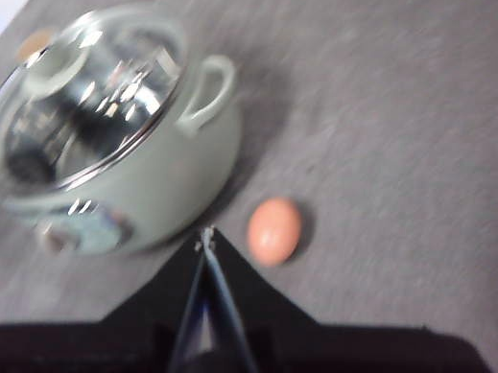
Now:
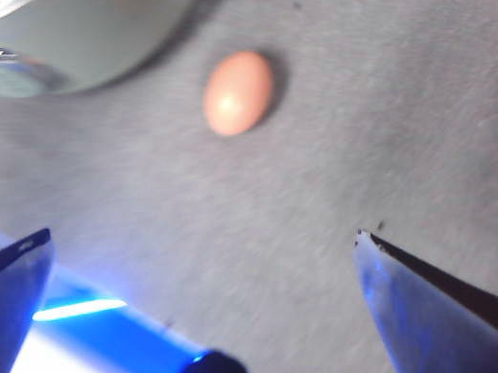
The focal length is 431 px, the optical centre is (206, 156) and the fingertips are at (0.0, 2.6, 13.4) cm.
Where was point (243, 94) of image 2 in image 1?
[278, 231]
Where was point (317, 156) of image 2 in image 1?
[350, 277]
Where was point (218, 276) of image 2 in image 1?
out of view
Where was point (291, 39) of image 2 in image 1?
[309, 193]
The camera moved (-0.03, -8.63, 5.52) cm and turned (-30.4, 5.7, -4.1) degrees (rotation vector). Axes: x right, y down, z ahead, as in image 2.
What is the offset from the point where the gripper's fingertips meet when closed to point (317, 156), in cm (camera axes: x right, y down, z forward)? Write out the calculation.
Match in image 1: (350, 277)
Lens distortion: small
Corrected for the turn = (350, 277) rotated by (30.4, -5.7, 4.1) degrees = (301, 51)
Shift in y = 51 - 156 = -105 px
Pixels from centre = 51 - 156 = -105 px
Depth = (focal length * move down - pixels from centre * move ahead) / shift = (431 * (-8.63) - (-105) * 5.52) / (-105) = (-3719.53 - (-579.6)) / (-105) = -3139.93 / (-105) = 29.9 cm
Right of the camera = (x - centre x) * depth / focal length = (317 - 206) * 29.9 / 431 = 7.7 cm
Down from the camera = (y - centre y) * depth / focal length = (156 - 156) * 29.9 / 431 = 0.0 cm
From the fingertips = (right, down, depth) - fingertips = (7.7, 0.0, 29.9) - (0.0, 2.6, 13.4) = (7.7, -2.6, 16.5) cm
Would the fingertips close on that exact spot? no
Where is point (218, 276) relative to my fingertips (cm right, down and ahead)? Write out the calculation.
Match in image 1: out of view, so can't triangulate
Depth by eye ~ 30.9 cm
Right of the camera = (x - centre x) * depth / focal length = (218 - 206) * 30.9 / 431 = 0.9 cm
Down from the camera = (y - centre y) * depth / focal length = (276 - 156) * 30.9 / 431 = 8.6 cm
From the fingertips = (right, down, depth) - fingertips = (0.9, 8.6, 30.9) - (0.0, 2.6, 13.4) = (0.9, 6.0, 17.5) cm
Would the fingertips close on that exact spot? no
